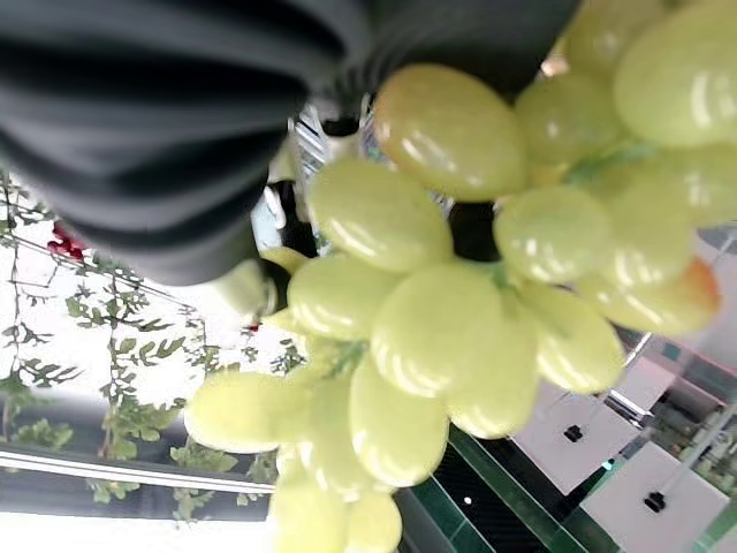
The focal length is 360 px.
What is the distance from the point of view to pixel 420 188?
0.255ft

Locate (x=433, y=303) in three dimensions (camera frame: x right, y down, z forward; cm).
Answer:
(1.7, 0.2, 7.2)

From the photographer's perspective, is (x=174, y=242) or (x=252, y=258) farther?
(x=252, y=258)

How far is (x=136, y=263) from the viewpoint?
76 millimetres

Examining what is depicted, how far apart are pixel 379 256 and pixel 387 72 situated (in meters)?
0.04

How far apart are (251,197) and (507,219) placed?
5.3cm

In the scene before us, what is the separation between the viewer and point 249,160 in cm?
6.4

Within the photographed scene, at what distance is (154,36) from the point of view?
42 millimetres

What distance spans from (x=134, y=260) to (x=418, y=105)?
0.06 m

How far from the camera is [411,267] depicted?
3.14 inches

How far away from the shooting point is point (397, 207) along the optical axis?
0.252 ft

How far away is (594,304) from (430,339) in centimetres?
5.0

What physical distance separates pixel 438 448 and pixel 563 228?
0.05m

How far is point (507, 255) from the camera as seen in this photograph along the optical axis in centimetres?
7.9

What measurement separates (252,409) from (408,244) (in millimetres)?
59

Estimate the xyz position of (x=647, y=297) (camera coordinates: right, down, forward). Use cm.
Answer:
(6.8, 0.1, 8.3)

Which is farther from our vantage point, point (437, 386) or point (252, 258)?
point (252, 258)

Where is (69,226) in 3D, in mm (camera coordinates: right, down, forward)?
(-52, -12, 67)

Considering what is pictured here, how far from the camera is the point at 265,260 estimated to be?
0.367 feet

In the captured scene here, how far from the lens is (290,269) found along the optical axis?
124mm
